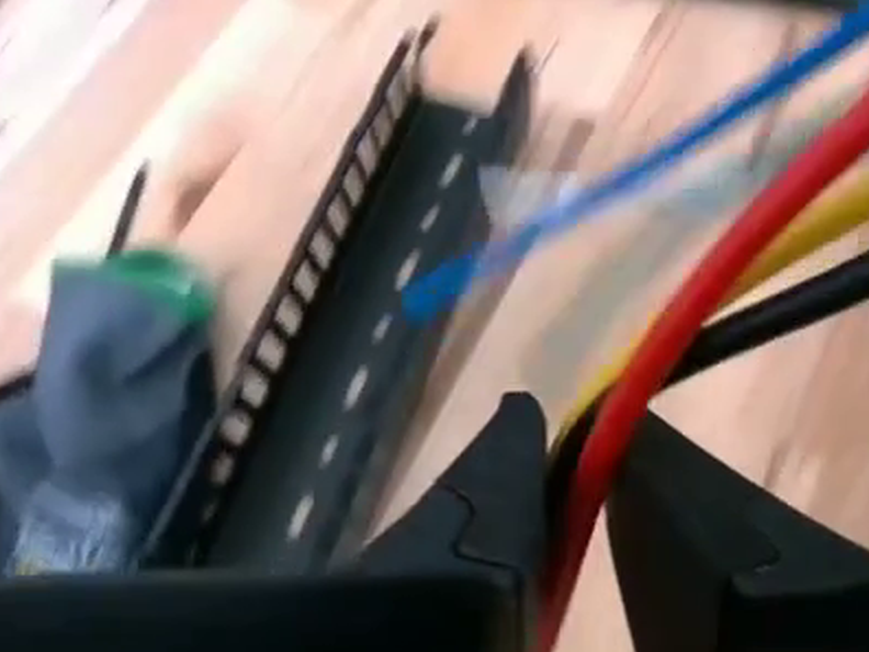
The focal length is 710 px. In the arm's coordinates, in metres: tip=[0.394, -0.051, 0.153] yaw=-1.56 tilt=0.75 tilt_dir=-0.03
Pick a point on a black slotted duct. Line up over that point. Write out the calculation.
Black slotted duct: pixel (354, 326)
Going straight down, the gripper lands at: (578, 434)
Error right in the image: about -0.066 m
Error up in the image: about 0.077 m
Image right, in the arm's axes = (cos(yaw), sin(yaw)) = (cos(-1.56), sin(-1.56)) = (0.011, -1.000)
Image up, in the arm's axes = (-sin(yaw), cos(yaw)) = (1.000, 0.011)
Move = error right * image right + error up * image up = -0.066 * (0.011, -1.000) + 0.077 * (1.000, 0.011) = (0.076, 0.067) m
Goal = tip + move = (0.394, -0.051) + (0.076, 0.067) = (0.470, 0.016) m
Length of the move = sqrt(0.076^2 + 0.067^2) = 0.101 m
Lined up to begin with (within 0.02 m)? 0.101 >= 0.02, so no
